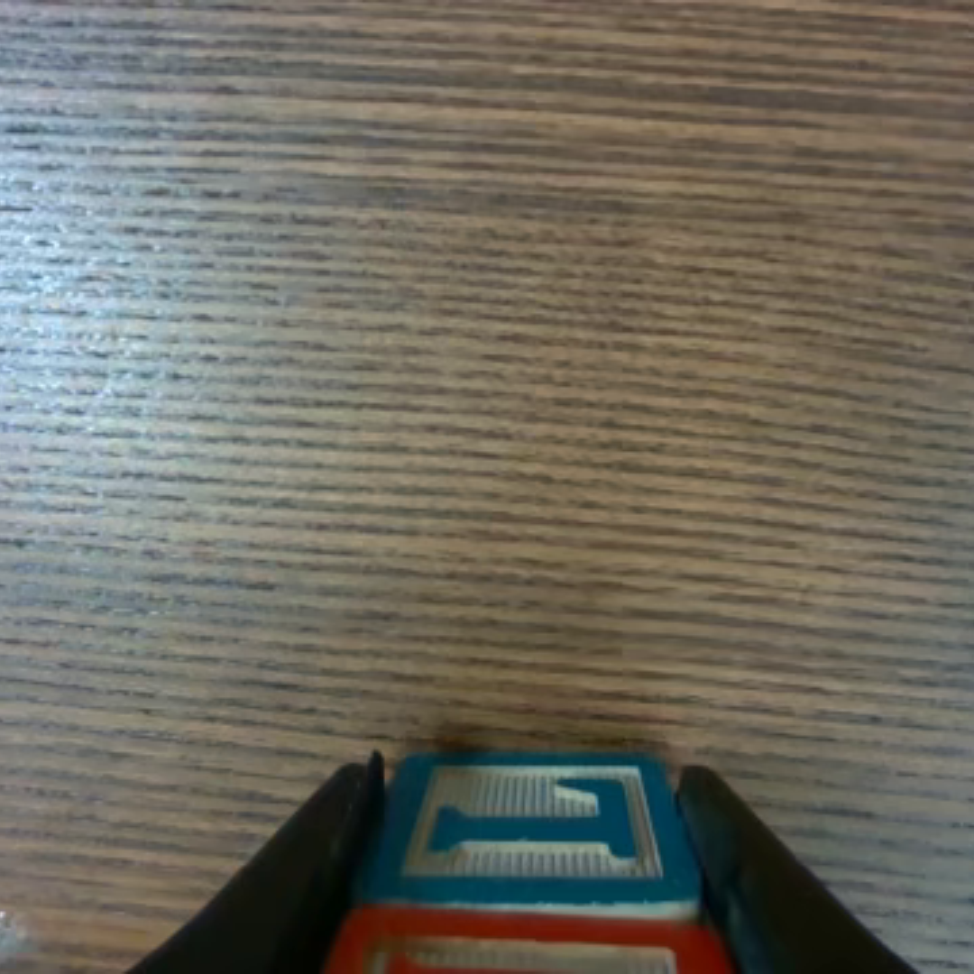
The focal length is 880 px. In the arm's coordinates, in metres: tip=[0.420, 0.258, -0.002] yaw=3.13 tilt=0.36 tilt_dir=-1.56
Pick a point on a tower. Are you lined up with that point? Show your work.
Tower: at (523, 818)
Going straight down, the gripper lands at: (525, 806)
Offset right in the picture ≈ -0.001 m
Offset up in the picture ≈ 0.003 m
Picture right, in the arm's axes = (cos(yaw), sin(yaw)) = (cos(3.13), sin(3.13)) = (-1.000, 0.012)
Picture up, in the arm's axes = (-sin(yaw), cos(yaw)) = (-0.012, -1.000)
Move = offset right × picture right + offset up × picture up = -0.001 × (-1.000, 0.012) + 0.003 × (-0.012, -1.000) = (0.001, -0.003) m
Target = tip + move = (0.420, 0.258) + (0.001, -0.003) = (0.421, 0.255) m
Distance to move = √(0.001² + (-0.003)²) = 0.003 m
Lined up (within 0.02 m)? 0.003 < 0.02, so yes
